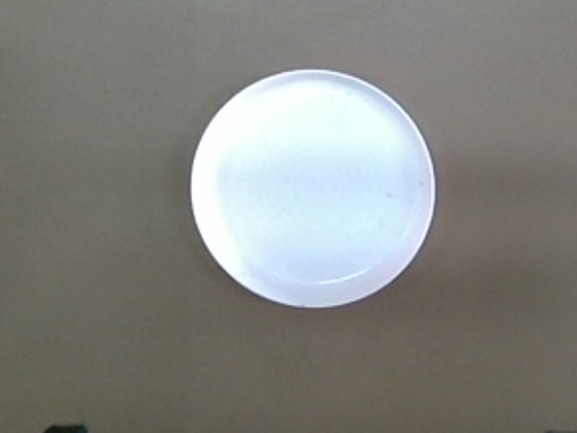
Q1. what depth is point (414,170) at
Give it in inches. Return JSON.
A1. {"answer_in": 23.2}

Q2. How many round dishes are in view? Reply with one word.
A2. One

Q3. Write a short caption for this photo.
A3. An empty white plate rests on a plain brownish surface.

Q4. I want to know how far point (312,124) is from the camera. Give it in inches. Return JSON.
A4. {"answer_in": 23.4}

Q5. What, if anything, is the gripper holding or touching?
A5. The gripper doesn't appear to be holding or touching anything.

